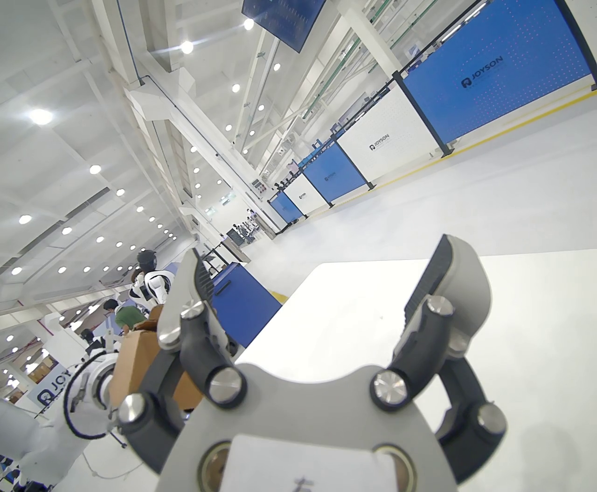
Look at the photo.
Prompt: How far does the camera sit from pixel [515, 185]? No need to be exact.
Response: Pixel [515, 185] sits about 1.6 meters away.

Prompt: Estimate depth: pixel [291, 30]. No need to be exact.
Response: Pixel [291, 30] sits about 2.8 meters away.

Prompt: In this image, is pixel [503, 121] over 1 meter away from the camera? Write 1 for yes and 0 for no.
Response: 1

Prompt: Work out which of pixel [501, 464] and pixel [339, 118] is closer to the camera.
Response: Pixel [501, 464] is nearer.

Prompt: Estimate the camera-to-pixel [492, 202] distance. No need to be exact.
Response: Roughly 1.6 meters.

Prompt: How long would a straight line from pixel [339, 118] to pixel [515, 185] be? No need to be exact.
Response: Approximately 4.0 meters.

